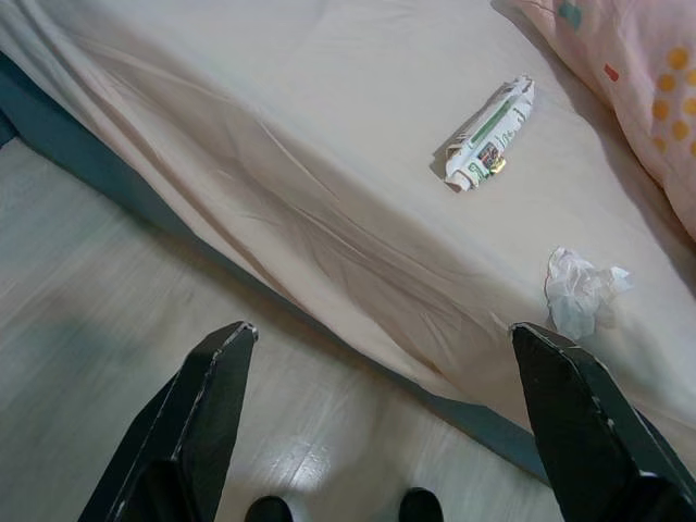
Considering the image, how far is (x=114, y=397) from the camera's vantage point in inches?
25.39

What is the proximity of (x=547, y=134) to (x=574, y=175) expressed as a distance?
0.048 meters

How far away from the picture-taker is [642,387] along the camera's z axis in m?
0.362

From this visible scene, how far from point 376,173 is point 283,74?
11.5 cm

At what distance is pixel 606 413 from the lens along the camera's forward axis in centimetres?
7.3

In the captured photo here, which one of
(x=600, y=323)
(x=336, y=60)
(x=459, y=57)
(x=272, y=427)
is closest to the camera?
(x=600, y=323)

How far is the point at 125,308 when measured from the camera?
2.259 feet

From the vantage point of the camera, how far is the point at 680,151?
0.383m

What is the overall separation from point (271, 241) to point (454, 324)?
0.195m

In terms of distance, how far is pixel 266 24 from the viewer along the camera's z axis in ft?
1.268

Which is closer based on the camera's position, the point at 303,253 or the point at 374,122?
the point at 374,122

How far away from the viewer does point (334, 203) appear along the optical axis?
0.375 meters

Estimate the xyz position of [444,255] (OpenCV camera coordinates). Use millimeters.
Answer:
(80, 0, 361)

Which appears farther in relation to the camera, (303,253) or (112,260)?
(112,260)

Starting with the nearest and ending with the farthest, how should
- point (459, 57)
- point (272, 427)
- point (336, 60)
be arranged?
point (336, 60) → point (459, 57) → point (272, 427)

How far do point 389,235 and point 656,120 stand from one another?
0.865 ft

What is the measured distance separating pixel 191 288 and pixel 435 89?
0.500 m

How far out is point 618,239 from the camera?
1.325 ft

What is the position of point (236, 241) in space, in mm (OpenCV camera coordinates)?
(-114, -14, 462)

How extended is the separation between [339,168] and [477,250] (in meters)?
0.130

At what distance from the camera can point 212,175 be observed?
1.372ft

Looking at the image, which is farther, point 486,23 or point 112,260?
point 112,260

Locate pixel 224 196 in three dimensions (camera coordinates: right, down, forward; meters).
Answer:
(-0.118, -0.057, 0.428)
